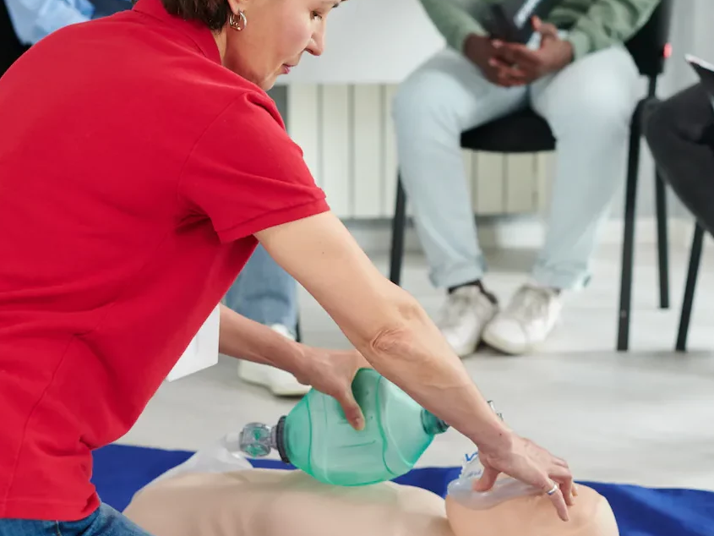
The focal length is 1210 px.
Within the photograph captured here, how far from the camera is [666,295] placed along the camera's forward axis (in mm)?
2967

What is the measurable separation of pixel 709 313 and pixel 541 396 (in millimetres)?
814

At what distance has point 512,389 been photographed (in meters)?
2.33

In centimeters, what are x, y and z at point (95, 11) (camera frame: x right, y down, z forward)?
(-55, -54, 256)

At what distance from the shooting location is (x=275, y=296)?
250 centimetres

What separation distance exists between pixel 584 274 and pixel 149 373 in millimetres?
1668

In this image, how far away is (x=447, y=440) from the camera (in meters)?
2.06

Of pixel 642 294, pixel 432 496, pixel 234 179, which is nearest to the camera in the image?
pixel 234 179

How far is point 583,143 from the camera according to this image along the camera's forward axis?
98.8 inches

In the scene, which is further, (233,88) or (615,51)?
(615,51)

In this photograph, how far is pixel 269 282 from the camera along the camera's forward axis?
98.2 inches

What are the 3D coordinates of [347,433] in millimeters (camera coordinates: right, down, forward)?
(-10, 185, 1371)

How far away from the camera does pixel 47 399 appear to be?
100 cm

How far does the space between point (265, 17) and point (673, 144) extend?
4.83ft

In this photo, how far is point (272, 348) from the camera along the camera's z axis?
1.36 metres

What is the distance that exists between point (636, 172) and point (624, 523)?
1.12 metres

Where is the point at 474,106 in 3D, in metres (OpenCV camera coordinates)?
(0.25, -0.35, 2.59)

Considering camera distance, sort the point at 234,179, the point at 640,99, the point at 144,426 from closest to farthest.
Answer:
the point at 234,179 < the point at 144,426 < the point at 640,99

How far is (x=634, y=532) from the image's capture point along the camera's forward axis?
162cm

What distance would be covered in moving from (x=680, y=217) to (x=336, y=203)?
3.67 feet

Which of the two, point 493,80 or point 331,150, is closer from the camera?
point 493,80

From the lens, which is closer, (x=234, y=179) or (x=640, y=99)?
(x=234, y=179)

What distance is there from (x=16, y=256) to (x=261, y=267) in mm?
1493
